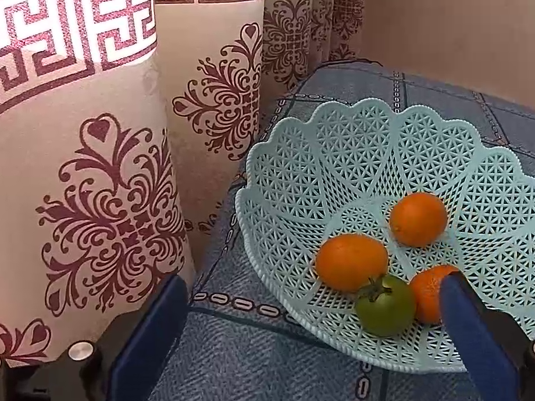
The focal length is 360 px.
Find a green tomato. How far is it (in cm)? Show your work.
Location: (384, 305)
Endpoints: (358, 320), (414, 294)
Size in the image = √((414 - 358)² + (320 - 294)²) = 62 px
True size ≈ 3.2 cm
Distance = focal length · true size / size in the image = 360 · 3.2 / 62 = 18.6 cm
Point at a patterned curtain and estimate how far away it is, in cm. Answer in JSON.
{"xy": [110, 207], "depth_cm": 17.0}
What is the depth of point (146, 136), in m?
0.17
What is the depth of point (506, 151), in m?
0.25
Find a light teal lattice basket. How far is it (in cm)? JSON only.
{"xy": [372, 109], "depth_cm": 28.6}
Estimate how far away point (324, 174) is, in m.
0.28
